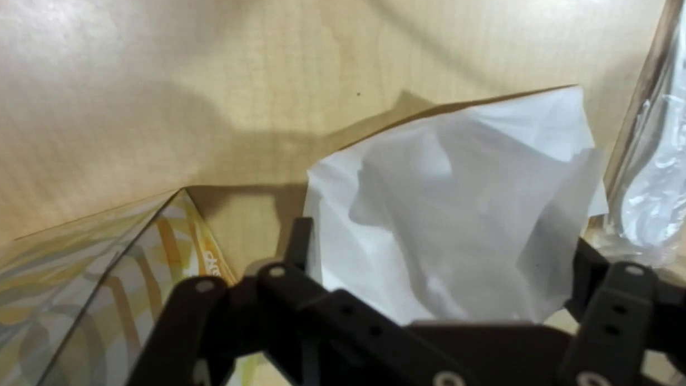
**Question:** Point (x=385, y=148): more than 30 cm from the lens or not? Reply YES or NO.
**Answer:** NO

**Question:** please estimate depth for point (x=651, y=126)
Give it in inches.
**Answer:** I'd say 8.3 in.

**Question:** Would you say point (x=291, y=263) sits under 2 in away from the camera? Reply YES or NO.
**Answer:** NO

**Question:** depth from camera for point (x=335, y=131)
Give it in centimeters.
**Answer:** Roughly 21.2 cm.

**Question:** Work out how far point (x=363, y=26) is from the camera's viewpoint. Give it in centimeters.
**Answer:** Approximately 18.8 cm.

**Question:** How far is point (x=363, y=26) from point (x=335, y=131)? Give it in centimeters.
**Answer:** approx 5.2 cm

